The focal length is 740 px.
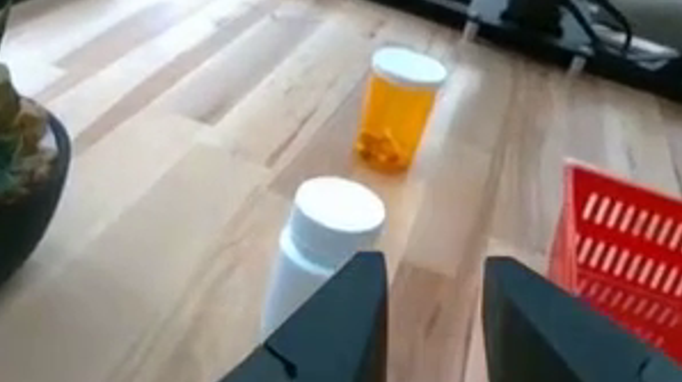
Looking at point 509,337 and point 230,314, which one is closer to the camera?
point 509,337

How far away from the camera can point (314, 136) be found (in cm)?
47.3

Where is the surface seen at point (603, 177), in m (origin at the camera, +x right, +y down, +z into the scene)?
(0.136, -0.007, 0.378)

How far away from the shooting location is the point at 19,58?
47.0 centimetres

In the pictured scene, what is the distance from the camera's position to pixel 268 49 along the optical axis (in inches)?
22.58

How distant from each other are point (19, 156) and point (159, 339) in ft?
0.30

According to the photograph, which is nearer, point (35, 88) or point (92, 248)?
point (92, 248)

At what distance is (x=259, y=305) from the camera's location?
0.33 meters

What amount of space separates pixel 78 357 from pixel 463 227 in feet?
0.73

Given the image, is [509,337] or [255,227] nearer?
[509,337]

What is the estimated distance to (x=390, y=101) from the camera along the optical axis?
0.43 meters

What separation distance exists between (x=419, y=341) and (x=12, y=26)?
355 millimetres

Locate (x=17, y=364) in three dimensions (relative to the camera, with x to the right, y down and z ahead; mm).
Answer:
(-119, 64, 280)

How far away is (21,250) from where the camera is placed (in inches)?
11.33

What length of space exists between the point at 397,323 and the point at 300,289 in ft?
0.25

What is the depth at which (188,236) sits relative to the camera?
1.185 ft

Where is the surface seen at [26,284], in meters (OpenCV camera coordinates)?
(-0.130, 0.039, 0.313)

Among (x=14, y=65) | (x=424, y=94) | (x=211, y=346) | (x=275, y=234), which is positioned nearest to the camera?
(x=211, y=346)

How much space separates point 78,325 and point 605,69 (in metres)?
0.57

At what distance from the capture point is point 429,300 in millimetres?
364

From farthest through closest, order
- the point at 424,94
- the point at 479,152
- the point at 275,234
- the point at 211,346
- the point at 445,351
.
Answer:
the point at 479,152
the point at 424,94
the point at 275,234
the point at 445,351
the point at 211,346

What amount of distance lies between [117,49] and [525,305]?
46.9 centimetres

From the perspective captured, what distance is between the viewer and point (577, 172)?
1.241ft
